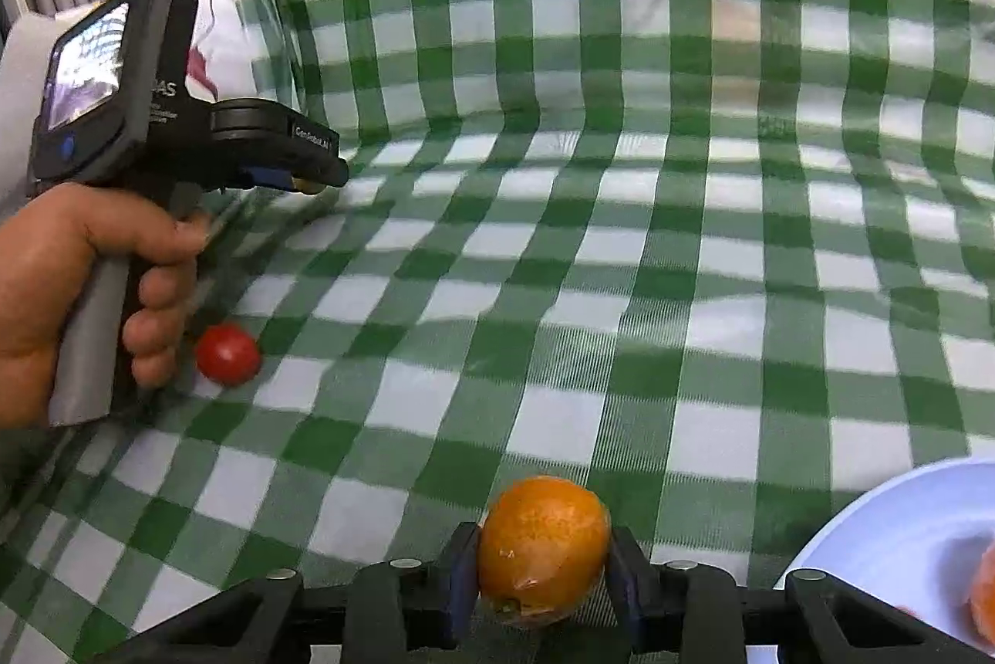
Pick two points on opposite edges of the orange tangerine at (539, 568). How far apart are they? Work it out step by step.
True size ~ 3.5 cm
Endpoints: (530, 626), (555, 477)
Size in pixels = sqrt((555 - 530)**2 + (626 - 477)**2) = 151 px
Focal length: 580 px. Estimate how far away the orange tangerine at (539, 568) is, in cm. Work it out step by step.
Depth = focal length * true size / size in pixels = 580 * 3.5 / 151 = 13.4 cm
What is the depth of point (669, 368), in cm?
22.7
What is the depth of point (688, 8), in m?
0.307
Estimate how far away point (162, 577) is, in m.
0.185
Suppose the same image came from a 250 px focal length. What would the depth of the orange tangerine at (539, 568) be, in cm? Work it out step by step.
Depth = focal length * true size / size in pixels = 250 * 3.5 / 151 = 5.8 cm
